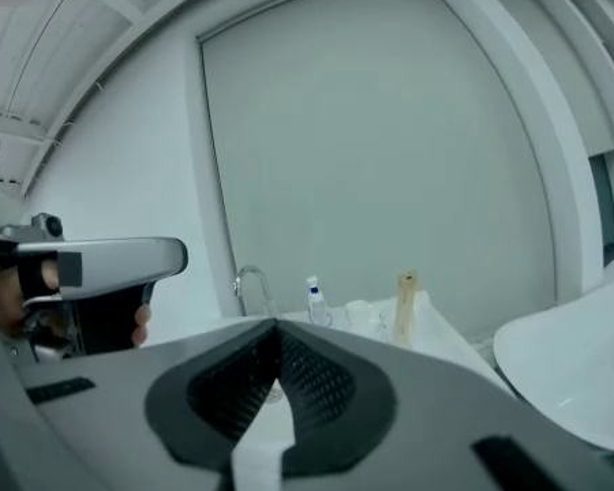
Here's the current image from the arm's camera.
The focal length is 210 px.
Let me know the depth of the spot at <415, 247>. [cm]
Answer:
Looks like 74.3 cm.
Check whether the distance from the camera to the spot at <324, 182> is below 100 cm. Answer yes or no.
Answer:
yes
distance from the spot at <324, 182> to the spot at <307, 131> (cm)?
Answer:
About 23.0 cm.
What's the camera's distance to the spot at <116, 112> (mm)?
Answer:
Roughly 823 mm.
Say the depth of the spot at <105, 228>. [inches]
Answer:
I'd estimate 35.4 in.
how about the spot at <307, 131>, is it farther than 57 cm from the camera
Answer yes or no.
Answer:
yes
